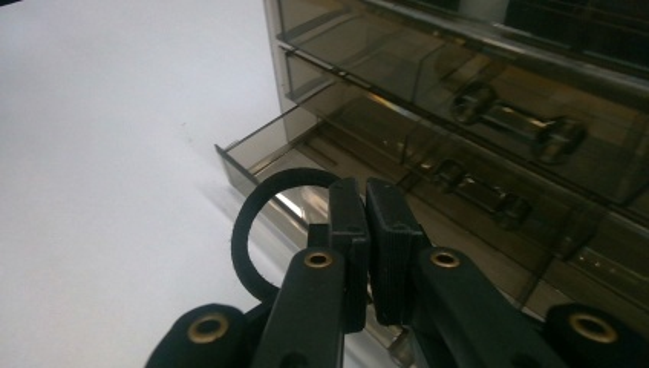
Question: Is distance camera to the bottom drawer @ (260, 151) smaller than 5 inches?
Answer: No.

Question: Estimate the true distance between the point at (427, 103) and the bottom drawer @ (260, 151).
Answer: 4.0 inches.

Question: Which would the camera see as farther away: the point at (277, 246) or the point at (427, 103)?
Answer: The point at (277, 246).

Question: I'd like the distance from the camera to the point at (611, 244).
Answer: 4.0 inches.

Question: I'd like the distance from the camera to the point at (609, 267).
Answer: 4.2 inches.

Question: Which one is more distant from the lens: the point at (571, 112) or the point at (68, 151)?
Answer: The point at (68, 151).

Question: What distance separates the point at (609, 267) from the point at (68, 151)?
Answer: 11.3 inches.

